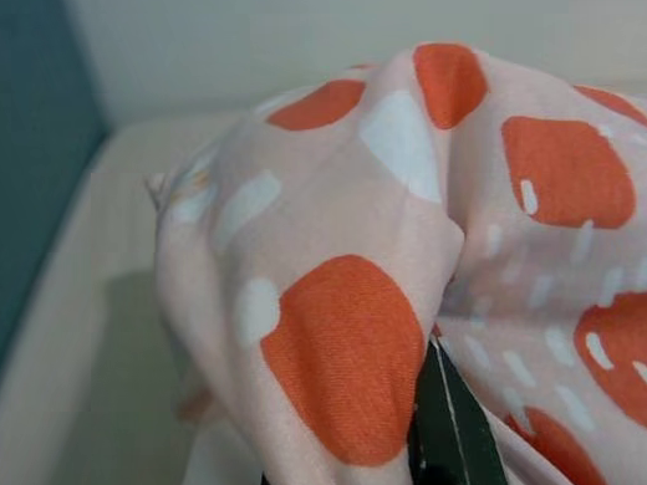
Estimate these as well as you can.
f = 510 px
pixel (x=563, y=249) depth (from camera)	10.0 cm
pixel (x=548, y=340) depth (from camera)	10.6 cm
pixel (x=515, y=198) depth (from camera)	9.7 cm
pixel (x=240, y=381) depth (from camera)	7.4 cm
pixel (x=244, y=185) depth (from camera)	10.5 cm
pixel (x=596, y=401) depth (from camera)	9.6 cm
